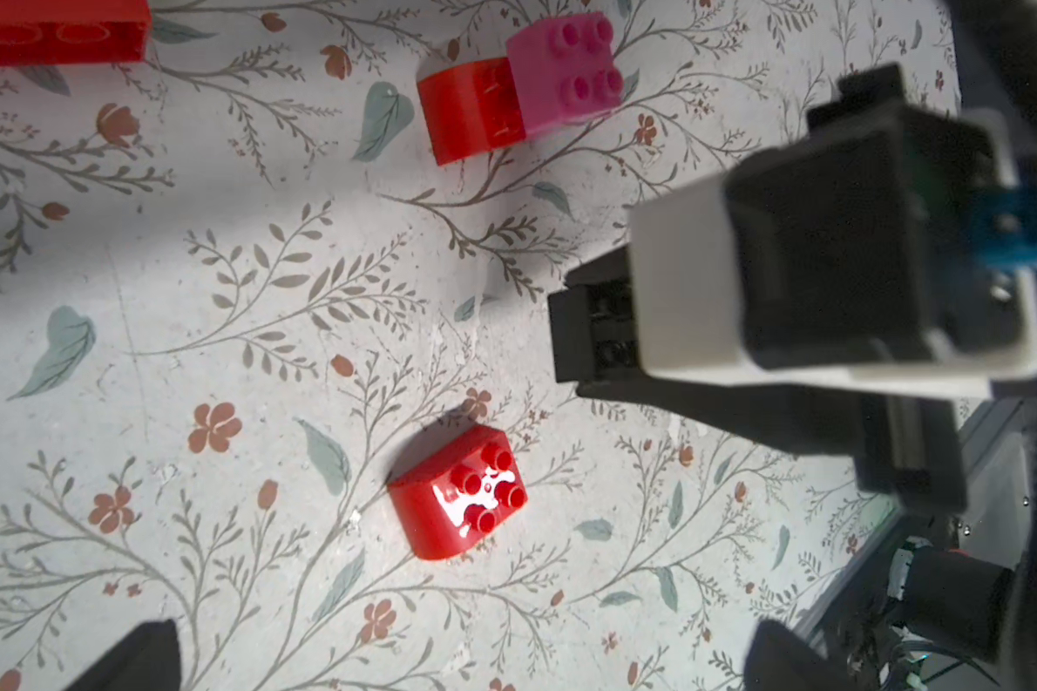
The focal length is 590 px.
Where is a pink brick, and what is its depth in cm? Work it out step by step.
Position in the image: (570, 84)
Opposite edges: (515, 83), (613, 60)
Apparent size = sqrt((613 - 515)^2 + (83 - 60)^2) = 101 px
Physical size ≈ 3.5 cm
Depth = focal length * physical size / apparent size = 590 * 3.5 / 101 = 20.4 cm
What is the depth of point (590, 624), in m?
0.287
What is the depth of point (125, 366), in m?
0.181
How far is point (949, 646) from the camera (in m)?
0.416
